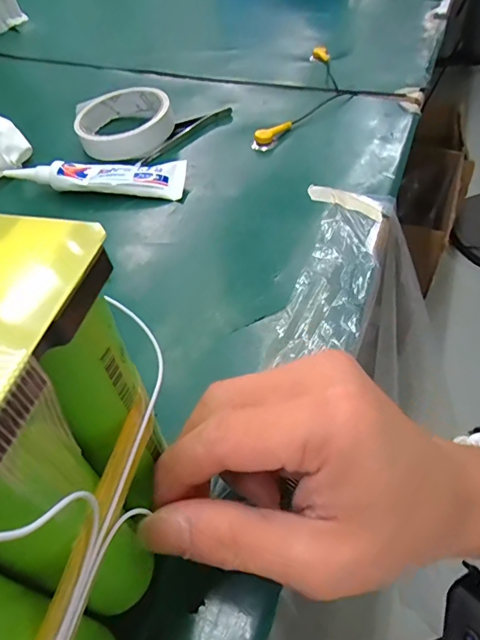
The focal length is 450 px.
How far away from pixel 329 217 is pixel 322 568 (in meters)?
0.244

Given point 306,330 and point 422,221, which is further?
point 422,221

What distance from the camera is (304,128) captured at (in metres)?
0.418

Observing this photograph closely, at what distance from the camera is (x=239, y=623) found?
0.177 metres

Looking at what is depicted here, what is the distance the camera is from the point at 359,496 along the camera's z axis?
14.1cm

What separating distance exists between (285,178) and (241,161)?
0.165ft

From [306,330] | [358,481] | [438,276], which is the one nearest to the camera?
[358,481]

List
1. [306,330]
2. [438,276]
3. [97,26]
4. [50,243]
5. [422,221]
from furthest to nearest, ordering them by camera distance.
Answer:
[97,26], [438,276], [422,221], [306,330], [50,243]

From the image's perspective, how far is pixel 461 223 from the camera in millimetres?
1329

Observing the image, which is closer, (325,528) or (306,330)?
(325,528)

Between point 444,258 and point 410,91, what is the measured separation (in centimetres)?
92.2

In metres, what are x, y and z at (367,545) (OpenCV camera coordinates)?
(0.040, 0.071, 0.142)

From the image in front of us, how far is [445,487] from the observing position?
0.535 feet

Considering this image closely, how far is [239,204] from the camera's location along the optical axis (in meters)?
0.367

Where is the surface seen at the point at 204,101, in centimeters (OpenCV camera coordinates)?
(-3.5, -22.0, 45.2)

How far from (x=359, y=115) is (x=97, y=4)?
1.886 m

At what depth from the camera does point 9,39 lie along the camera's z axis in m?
0.639

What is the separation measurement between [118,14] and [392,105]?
1812 millimetres

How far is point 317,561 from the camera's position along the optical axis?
14.3 cm

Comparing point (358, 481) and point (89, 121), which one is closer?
point (358, 481)

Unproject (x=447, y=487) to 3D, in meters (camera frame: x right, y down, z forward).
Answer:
(0.076, 0.062, 0.165)

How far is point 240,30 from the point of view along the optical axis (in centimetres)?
88.3
